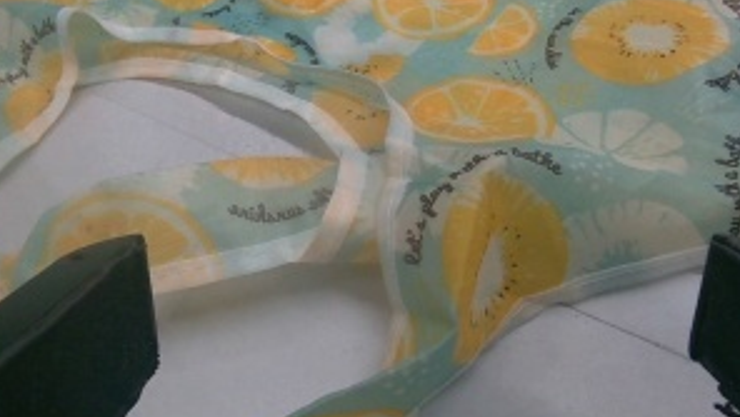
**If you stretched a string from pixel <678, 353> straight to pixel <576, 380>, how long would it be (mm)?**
Roughly 27 mm

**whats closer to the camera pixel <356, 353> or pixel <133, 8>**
Pixel <356, 353>

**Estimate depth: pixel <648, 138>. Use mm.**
Roughly 163 mm

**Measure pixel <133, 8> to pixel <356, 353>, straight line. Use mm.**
Roughly 184 mm

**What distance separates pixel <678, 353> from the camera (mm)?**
Roughly 136 mm

